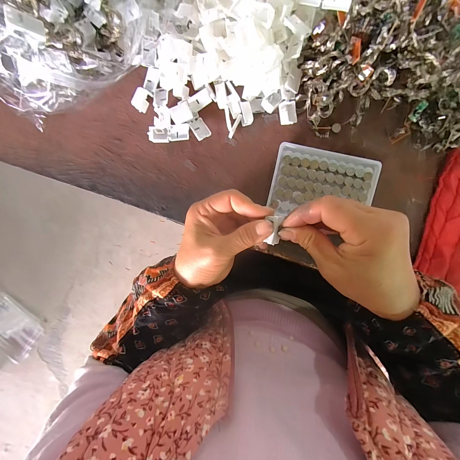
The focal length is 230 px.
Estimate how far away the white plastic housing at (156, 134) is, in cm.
30.7
